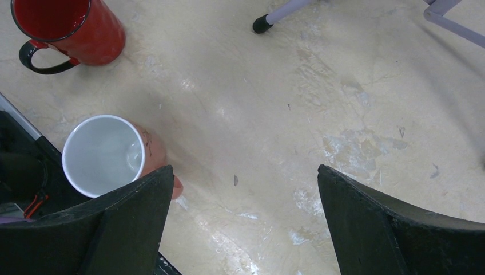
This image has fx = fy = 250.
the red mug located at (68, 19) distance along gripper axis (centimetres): 24.4
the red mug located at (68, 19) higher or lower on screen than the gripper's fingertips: higher
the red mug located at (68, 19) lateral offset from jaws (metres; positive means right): -0.225
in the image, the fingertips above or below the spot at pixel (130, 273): above
